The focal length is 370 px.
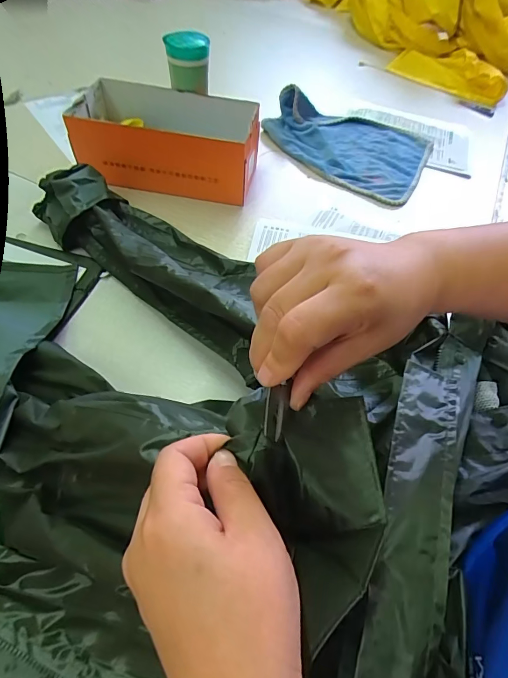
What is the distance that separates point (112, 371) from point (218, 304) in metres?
0.17

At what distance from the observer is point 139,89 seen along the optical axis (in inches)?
26.00

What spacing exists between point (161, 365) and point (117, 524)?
0.24 m

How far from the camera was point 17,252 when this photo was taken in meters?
0.56

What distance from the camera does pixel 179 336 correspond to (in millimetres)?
503

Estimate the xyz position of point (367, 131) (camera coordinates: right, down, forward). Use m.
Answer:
(0.268, -0.490, 0.882)

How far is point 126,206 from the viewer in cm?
60.2

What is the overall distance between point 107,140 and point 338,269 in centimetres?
57.5

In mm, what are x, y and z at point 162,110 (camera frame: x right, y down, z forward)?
(-171, -424, 694)

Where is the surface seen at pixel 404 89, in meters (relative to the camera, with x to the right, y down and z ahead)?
(0.488, -0.812, 1.215)

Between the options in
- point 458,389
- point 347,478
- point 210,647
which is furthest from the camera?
point 458,389

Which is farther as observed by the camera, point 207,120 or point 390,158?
point 390,158

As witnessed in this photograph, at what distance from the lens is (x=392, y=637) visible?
215 millimetres

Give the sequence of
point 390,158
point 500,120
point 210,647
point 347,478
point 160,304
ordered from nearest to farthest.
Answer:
point 210,647
point 347,478
point 160,304
point 390,158
point 500,120

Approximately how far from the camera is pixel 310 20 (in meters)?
1.23

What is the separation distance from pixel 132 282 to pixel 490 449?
0.48 m

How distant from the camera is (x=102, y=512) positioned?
27.2 cm

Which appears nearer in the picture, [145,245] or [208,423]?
[208,423]

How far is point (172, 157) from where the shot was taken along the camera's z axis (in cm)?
61.1

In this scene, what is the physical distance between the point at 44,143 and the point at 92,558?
2.613ft

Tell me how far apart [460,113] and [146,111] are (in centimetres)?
90.7

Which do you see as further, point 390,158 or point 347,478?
point 390,158

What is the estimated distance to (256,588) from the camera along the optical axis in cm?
14.1
